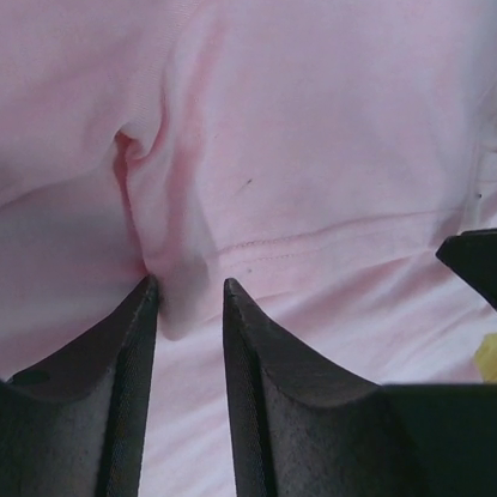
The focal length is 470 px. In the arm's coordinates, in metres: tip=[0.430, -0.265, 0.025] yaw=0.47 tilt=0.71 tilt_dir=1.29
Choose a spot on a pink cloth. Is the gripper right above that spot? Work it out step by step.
Pink cloth: at (44, 121)
Going straight down, the gripper lands at: (181, 287)
Error right in the image ≈ -0.039 m
Error up in the image ≈ 0.057 m
Image right, in the arm's axes = (cos(yaw), sin(yaw)) = (cos(0.47), sin(0.47)) = (0.892, 0.453)
Image up, in the arm's axes = (-sin(yaw), cos(yaw)) = (-0.453, 0.892)
Move = error right * image right + error up * image up = -0.039 * (0.892, 0.453) + 0.057 * (-0.453, 0.892) = (-0.061, 0.033) m
New position = tip + move = (0.430, -0.265) + (-0.061, 0.033) = (0.369, -0.232) m
Length of the move = sqrt((-0.061)^2 + 0.033^2) = 0.069 m
Lined up (within 0.02 m)? 0.069 >= 0.02, so no
